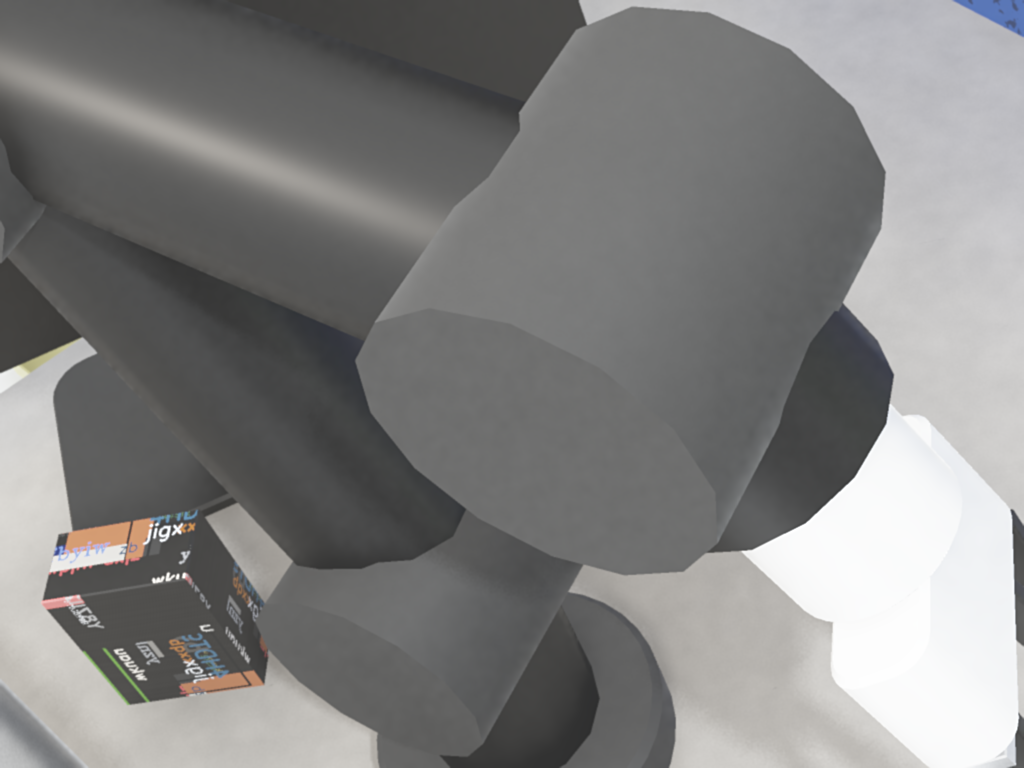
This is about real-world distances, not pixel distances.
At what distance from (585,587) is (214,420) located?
1.037 feet

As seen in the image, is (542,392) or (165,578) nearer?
(542,392)

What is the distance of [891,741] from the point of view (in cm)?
83.3

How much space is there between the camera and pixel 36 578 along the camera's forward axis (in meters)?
1.07

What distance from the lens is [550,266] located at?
1.476ft

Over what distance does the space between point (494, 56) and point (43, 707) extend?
433 mm

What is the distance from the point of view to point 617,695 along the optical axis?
85.2cm

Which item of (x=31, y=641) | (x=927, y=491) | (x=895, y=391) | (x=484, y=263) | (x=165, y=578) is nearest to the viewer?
(x=484, y=263)

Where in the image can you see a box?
[158,608]

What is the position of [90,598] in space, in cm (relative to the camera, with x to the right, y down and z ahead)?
(-21.0, 10.7, 90.9)

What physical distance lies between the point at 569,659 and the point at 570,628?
2.0 cm

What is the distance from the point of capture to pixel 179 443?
109.2 centimetres

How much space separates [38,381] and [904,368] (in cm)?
55.7

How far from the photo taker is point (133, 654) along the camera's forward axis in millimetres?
945

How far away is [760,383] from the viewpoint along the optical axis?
0.47 m

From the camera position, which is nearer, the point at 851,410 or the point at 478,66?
the point at 851,410

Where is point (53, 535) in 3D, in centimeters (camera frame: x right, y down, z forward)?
(-27.3, 9.0, 108.7)

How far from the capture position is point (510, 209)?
46.8cm
